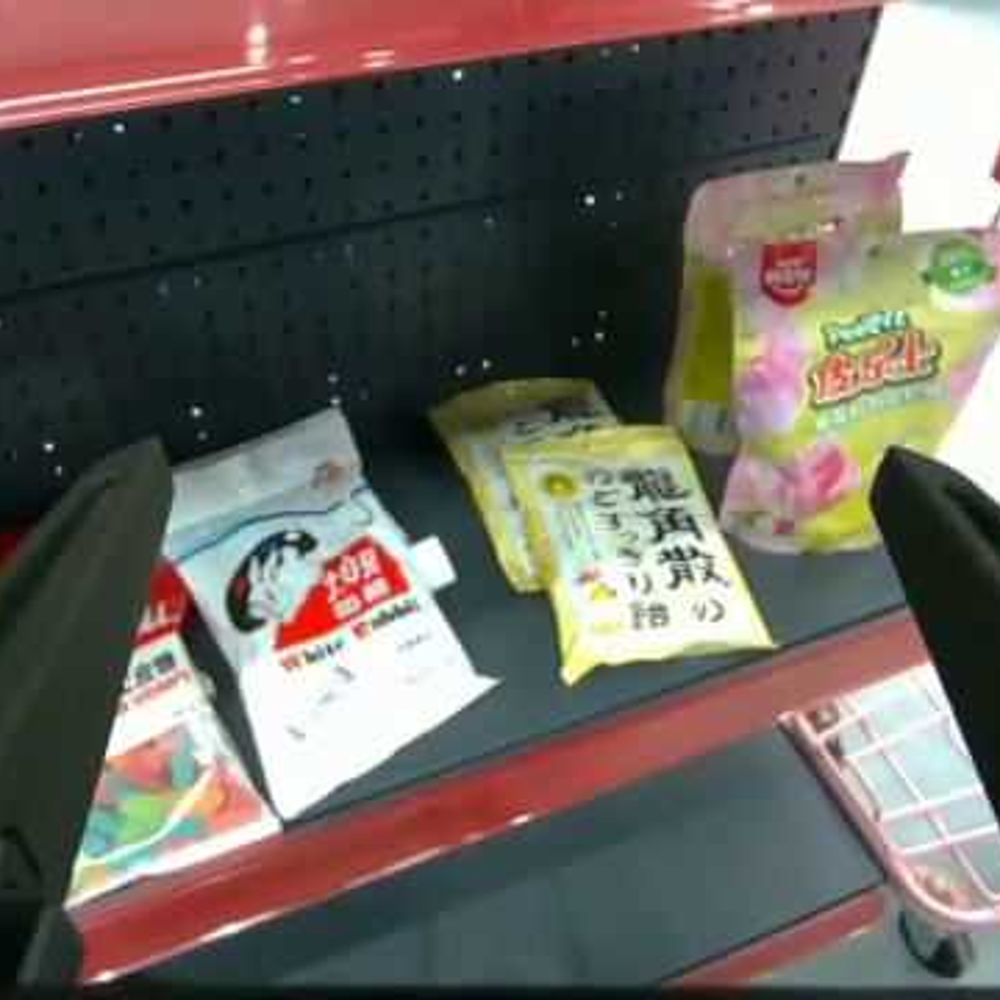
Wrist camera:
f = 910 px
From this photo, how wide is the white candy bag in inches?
4.8
